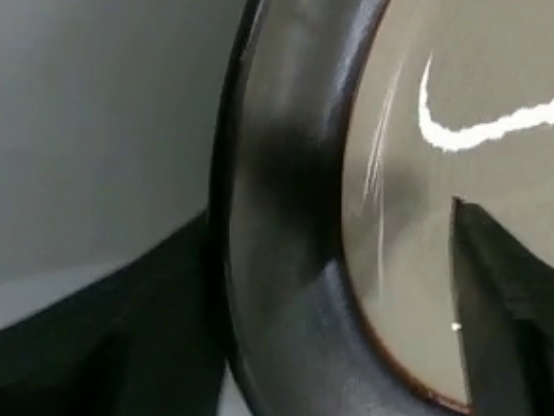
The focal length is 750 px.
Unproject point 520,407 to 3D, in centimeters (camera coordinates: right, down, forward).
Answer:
(2.5, 2.1, 7.7)

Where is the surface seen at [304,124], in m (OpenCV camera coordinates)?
(0.004, -0.013, 0.116)

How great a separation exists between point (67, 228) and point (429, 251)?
69 mm

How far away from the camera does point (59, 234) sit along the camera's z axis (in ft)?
0.452

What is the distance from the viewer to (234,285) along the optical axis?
0.125 metres

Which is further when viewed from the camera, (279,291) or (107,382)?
(279,291)

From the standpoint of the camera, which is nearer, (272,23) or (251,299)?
(272,23)

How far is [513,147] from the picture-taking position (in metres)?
0.148

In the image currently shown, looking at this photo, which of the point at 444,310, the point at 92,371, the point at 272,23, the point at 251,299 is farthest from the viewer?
the point at 444,310

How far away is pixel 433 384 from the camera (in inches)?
6.34

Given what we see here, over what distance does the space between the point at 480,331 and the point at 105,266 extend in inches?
2.82

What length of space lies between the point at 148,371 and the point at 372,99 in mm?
59

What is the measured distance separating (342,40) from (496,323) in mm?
48

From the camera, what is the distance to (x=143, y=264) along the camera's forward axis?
11.3 cm

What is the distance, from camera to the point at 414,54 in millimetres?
129

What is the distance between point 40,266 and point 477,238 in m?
0.077

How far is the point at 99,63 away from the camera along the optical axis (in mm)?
123

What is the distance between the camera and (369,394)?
0.148 m

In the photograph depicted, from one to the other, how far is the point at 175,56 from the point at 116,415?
0.205 feet

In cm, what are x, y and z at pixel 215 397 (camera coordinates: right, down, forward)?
(-1.0, 3.2, 13.4)

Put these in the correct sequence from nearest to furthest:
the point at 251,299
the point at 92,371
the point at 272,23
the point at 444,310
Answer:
the point at 92,371, the point at 272,23, the point at 251,299, the point at 444,310

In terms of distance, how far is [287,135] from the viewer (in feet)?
0.380

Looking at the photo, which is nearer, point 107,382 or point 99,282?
point 107,382
